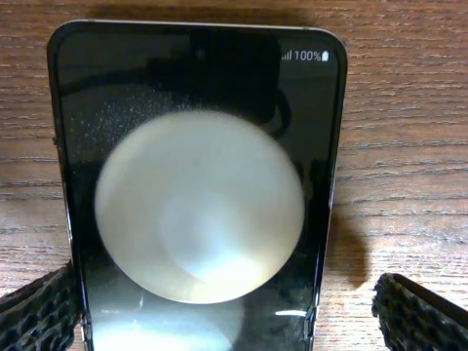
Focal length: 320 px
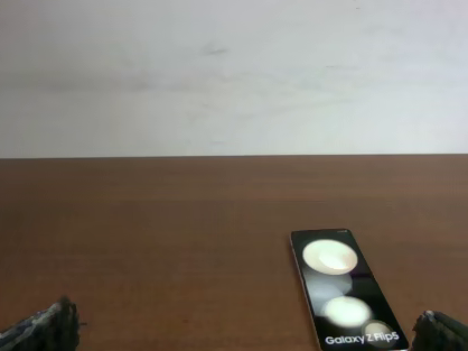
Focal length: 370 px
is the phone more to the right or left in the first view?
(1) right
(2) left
2
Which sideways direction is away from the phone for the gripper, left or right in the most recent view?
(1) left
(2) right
1
